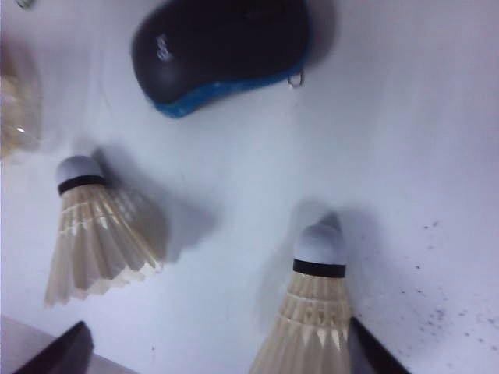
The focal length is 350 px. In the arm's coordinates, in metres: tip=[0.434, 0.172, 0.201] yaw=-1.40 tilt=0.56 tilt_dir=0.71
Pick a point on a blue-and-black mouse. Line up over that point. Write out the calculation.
Blue-and-black mouse: at (199, 50)
Where the gripper would land: (292, 248)
Error right in the picture ≈ -0.041 m
Error up in the picture ≈ 0.094 m
Picture right, in the arm's axes = (cos(yaw), sin(yaw)) = (cos(-1.40), sin(-1.40)) = (0.170, -0.985)
Picture up, in the arm's axes = (-sin(yaw), cos(yaw)) = (0.985, 0.170)
Move = error right × picture right + error up × picture up = -0.041 × (0.170, -0.985) + 0.094 × (0.985, 0.170) = (0.086, 0.056) m
New position = tip + move = (0.434, 0.172) + (0.086, 0.056) = (0.520, 0.228) m
Distance to move = √(0.086² + 0.056²) = 0.103 m
Lined up before the move (within 0.02 m)? 0.103 ≥ 0.02, so no
